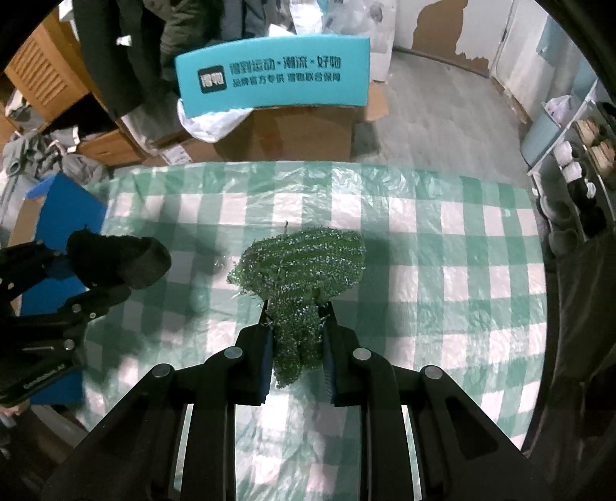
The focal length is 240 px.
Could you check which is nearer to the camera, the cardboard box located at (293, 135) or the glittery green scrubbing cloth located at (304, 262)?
the glittery green scrubbing cloth

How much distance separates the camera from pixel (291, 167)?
23.8 cm

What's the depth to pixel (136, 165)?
78.2 cm

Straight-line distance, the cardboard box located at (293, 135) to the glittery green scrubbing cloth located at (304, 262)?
43.3 cm

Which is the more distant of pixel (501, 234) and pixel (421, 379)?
pixel (501, 234)

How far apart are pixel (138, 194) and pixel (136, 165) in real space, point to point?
75.4 cm

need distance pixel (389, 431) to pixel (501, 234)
26.6 cm

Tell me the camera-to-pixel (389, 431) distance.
4.3 cm

